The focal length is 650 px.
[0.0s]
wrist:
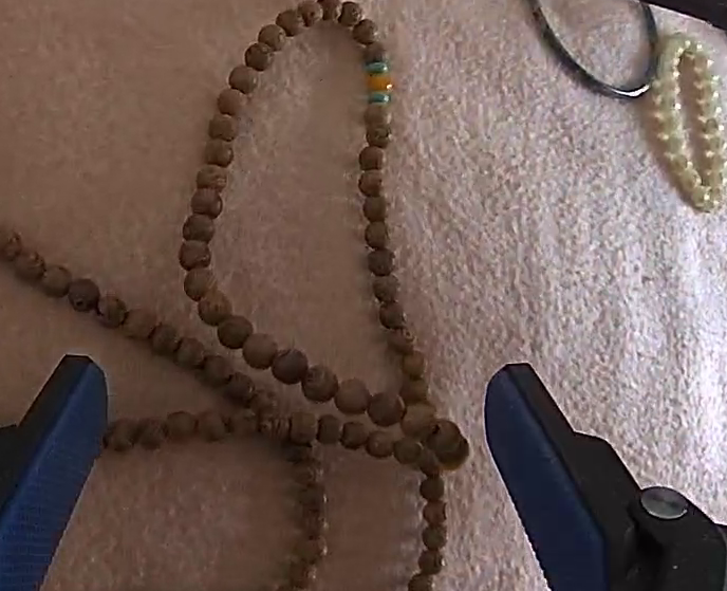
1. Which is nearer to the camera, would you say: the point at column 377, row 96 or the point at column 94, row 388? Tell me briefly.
The point at column 94, row 388, by the look of it.
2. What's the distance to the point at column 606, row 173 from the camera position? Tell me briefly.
The camera is 20.6cm from the point at column 606, row 173.
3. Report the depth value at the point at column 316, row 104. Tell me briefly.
Around 15.9cm.
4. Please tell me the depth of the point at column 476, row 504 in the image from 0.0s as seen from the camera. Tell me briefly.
Roughly 16.9cm.
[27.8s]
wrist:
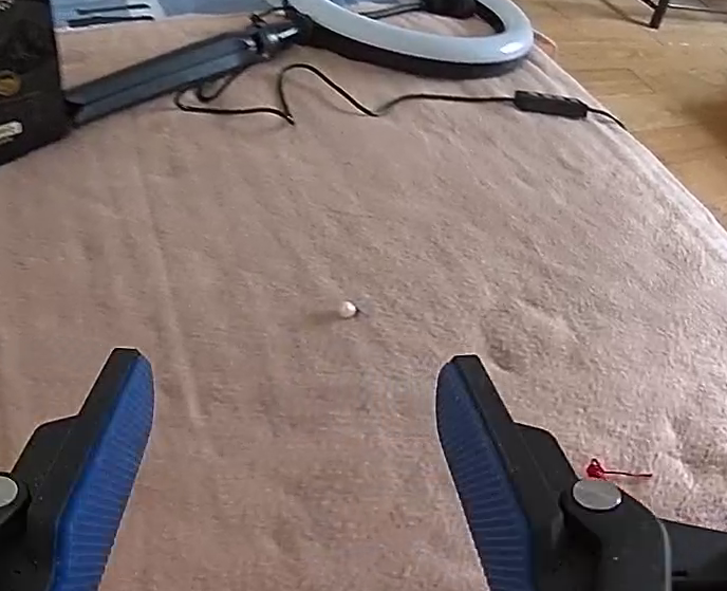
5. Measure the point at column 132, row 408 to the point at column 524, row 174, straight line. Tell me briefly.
The distance is about 41.1cm.
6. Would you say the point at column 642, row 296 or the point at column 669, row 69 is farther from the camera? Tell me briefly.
That would be the point at column 669, row 69.
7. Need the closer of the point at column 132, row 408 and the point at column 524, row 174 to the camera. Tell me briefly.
The point at column 132, row 408 is nearer.
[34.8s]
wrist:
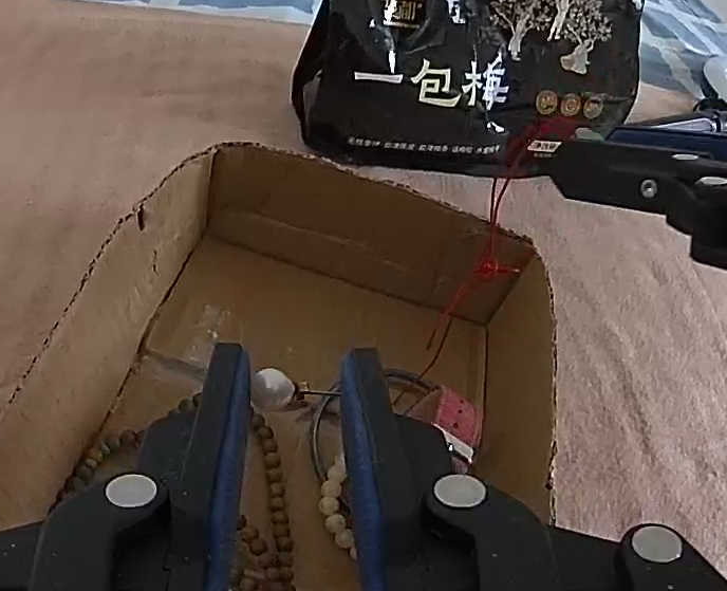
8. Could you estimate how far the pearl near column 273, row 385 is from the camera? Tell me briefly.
Estimated at 27.5cm.
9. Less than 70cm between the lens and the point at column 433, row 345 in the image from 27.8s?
Yes
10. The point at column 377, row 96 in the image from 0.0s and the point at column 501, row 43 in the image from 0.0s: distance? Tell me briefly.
~5.5cm
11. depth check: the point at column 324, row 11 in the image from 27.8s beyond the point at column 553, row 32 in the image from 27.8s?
No
